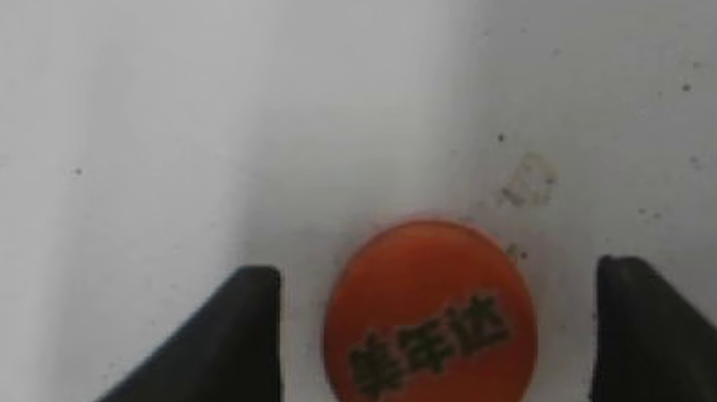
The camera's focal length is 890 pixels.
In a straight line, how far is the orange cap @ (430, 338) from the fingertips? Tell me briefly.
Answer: About 0.5 centimeters.
